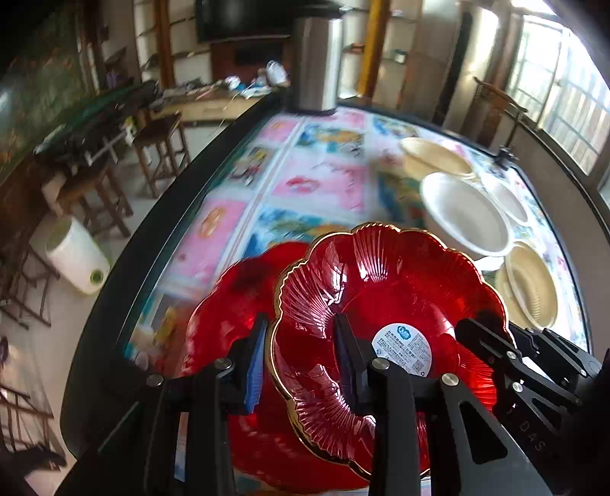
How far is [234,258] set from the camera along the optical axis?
23.5 centimetres

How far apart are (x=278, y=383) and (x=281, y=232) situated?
0.186m

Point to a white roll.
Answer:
(76, 256)

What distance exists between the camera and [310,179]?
319 millimetres

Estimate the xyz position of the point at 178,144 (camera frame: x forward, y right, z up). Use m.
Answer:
(1.461, -0.943, 0.870)

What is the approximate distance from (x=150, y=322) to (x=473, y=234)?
40.8cm

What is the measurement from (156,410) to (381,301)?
0.142 metres

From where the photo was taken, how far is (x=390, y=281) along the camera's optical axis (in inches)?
6.22

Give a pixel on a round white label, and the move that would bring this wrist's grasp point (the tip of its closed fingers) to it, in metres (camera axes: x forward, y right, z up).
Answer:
(404, 350), offset (-0.003, 0.063, -0.022)

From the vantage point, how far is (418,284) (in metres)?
0.154

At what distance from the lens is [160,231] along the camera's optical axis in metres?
0.249

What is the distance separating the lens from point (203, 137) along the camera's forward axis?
1770mm

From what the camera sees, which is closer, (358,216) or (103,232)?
(358,216)

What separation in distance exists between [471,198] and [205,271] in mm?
357

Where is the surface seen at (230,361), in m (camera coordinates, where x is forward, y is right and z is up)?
(0.079, -0.027, -0.038)

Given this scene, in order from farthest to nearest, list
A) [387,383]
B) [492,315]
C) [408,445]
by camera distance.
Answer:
[492,315]
[387,383]
[408,445]

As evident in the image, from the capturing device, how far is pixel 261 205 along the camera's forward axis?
11.10 inches

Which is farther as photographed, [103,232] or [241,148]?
[103,232]

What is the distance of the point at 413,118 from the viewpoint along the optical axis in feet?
1.743
